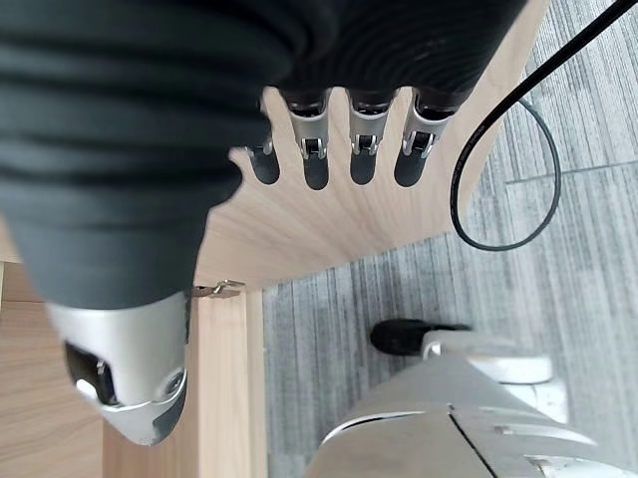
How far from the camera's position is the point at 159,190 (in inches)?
2.13

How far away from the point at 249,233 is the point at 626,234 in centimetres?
61.5

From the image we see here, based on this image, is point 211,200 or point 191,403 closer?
point 211,200

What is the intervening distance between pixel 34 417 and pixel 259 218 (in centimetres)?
40.2

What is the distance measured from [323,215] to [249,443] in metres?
0.455

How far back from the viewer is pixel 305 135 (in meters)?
0.143

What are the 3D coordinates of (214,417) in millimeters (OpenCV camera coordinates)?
(-164, 309, 583)

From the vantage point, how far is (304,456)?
0.586m

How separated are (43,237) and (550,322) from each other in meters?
0.662

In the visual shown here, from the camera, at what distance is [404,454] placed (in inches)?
4.39

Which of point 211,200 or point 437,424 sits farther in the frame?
point 437,424

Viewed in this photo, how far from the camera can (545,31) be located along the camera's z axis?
1.859 feet

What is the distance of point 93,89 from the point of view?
0.145ft

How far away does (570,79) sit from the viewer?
21.92 inches

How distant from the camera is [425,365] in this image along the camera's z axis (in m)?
0.257

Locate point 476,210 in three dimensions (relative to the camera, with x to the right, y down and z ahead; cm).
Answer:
(31.7, -7.7, 57.2)

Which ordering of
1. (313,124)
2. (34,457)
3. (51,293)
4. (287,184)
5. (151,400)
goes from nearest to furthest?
(51,293)
(151,400)
(313,124)
(287,184)
(34,457)

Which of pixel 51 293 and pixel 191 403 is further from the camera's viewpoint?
pixel 191 403

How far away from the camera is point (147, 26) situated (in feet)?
0.138

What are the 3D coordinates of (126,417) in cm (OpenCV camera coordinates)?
(-5.0, 4.7, 8.8)

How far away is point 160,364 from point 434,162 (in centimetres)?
27.2

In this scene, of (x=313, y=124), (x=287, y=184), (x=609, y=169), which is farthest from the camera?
(x=609, y=169)

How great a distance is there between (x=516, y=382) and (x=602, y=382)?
37.6cm
